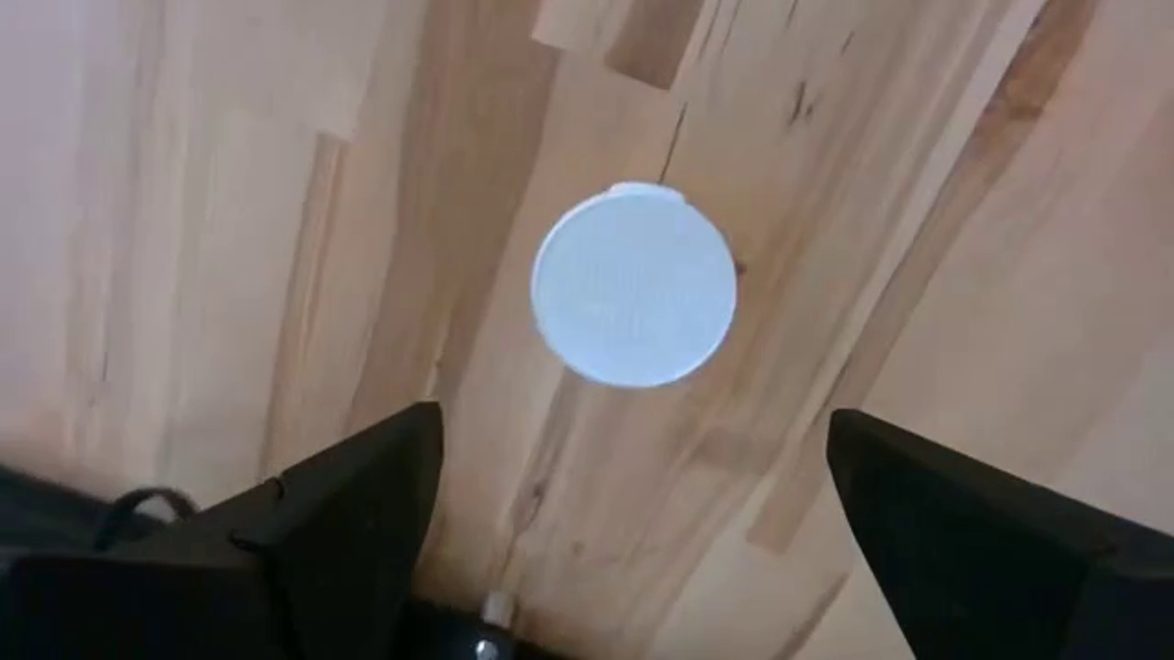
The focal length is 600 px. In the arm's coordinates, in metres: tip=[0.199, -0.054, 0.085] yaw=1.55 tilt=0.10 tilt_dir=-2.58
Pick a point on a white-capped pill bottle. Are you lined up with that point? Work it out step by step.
White-capped pill bottle: pixel (635, 286)
Where the gripper would land: (642, 386)
Gap right in the image ~ -0.001 m
Gap up in the image ~ 0.023 m
Image right, in the arm's axes = (cos(yaw), sin(yaw)) = (cos(1.55), sin(1.55)) = (0.021, 1.000)
Image up, in the arm's axes = (-sin(yaw), cos(yaw)) = (-1.000, 0.021)
Move = gap right * image right + gap up * image up = -0.001 * (0.021, 1.000) + 0.023 * (-1.000, 0.021) = (-0.023, -0.001) m
Goal = tip + move = (0.199, -0.054) + (-0.023, -0.001) = (0.176, -0.055) m
Distance to move = sqrt((-0.023)**2 + (-0.001)**2) = 0.023 m
Lined up (within 0.02 m)? 0.023 >= 0.02, so no
